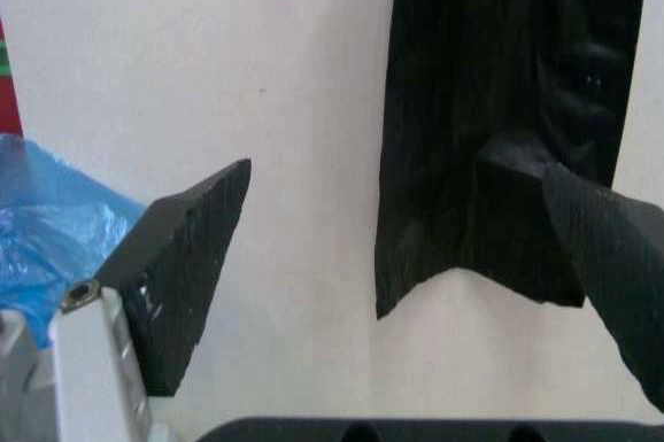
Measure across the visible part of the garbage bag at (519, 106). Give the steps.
True size ~ 25.5 cm
Edge pixels: (385, 95), (624, 115)
Size in pixels = sqrt((624 - 385)**2 + (115 - 95)**2) = 240 px
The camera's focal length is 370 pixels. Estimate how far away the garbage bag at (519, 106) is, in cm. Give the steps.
Depth = focal length * true size / size in pixels = 370 * 25.5 / 240 = 39.3 cm
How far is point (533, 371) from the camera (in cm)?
59.8
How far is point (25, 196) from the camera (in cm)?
40.0
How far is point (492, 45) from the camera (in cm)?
43.9
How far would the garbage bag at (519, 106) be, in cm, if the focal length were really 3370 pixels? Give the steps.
Depth = focal length * true size / size in pixels = 3370 * 25.5 / 240 = 358.1 cm
